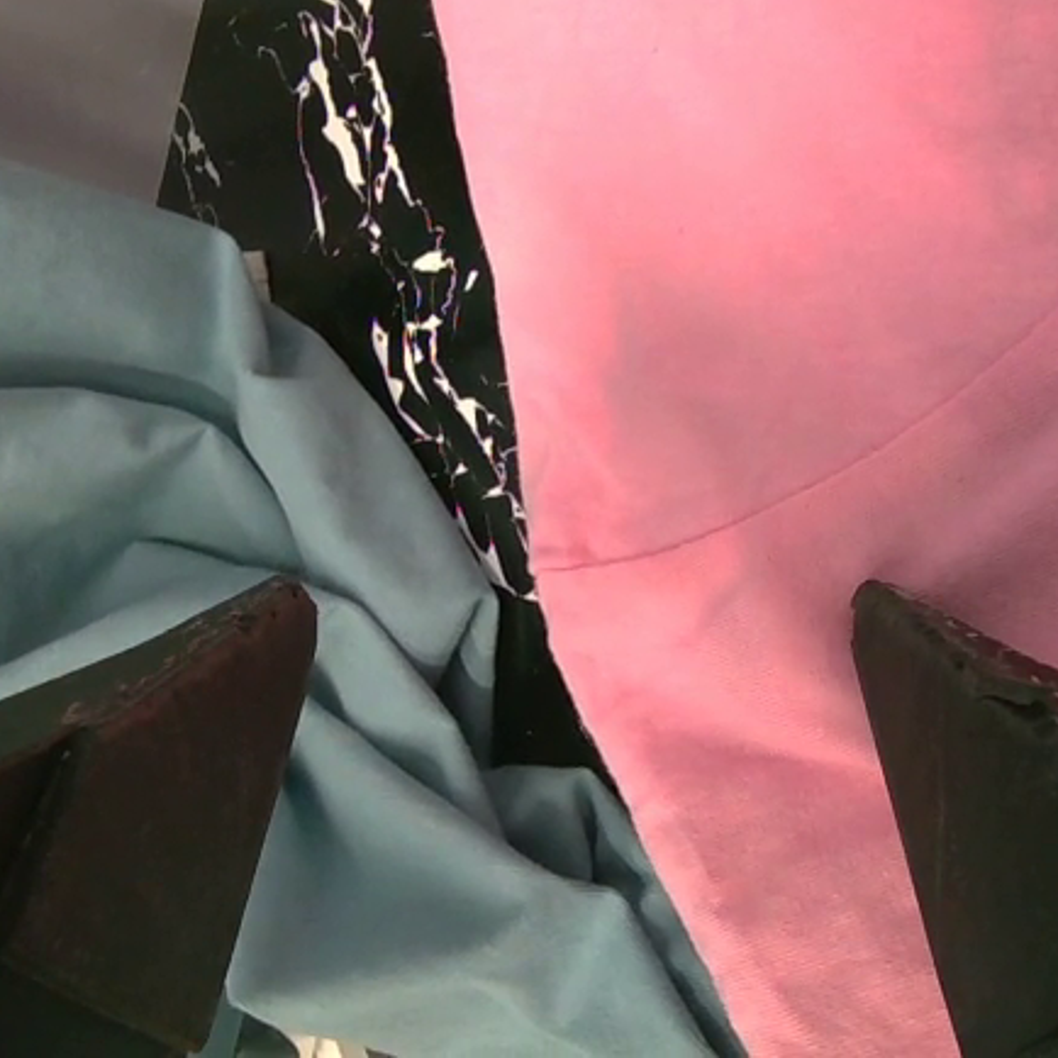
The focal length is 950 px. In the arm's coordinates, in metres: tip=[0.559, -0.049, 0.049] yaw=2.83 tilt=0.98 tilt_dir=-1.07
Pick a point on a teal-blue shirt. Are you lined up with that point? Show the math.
Teal-blue shirt: pixel (81, 449)
Where the gripper would land if lowered vertically: (653, 581)
Gap right in the image: about -0.155 m
Gap up in the image: about 0.002 m
Image right, in the arm's axes = (cos(yaw), sin(yaw)) = (cos(2.83), sin(2.83)) = (-0.952, 0.307)
Image up, in the arm's axes = (-sin(yaw), cos(yaw)) = (-0.307, -0.952)
Move = gap right * image right + gap up * image up = -0.155 * (-0.952, 0.307) + 0.002 * (-0.307, -0.952) = (0.147, -0.049) m
Target = tip + move = (0.559, -0.049) + (0.147, -0.049) = (0.706, -0.098) m
Distance to move = sqrt(0.147^2 + (-0.049)^2) = 0.155 m
Lined up (within 0.02 m)? 0.155 >= 0.02, so no
